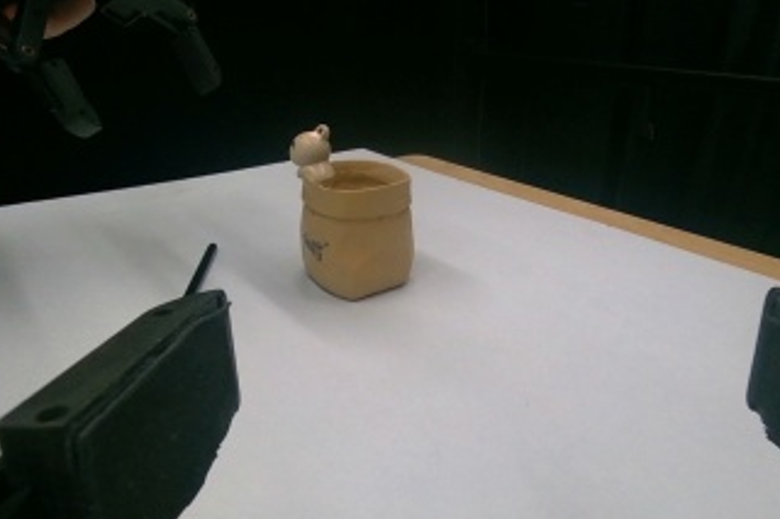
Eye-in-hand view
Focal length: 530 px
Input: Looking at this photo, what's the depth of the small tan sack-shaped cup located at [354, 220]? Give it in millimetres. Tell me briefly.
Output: The small tan sack-shaped cup located at [354, 220] is at a depth of 331 mm.
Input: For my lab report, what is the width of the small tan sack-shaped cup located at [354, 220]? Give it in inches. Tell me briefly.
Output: The small tan sack-shaped cup located at [354, 220] is roughly 3 in across.
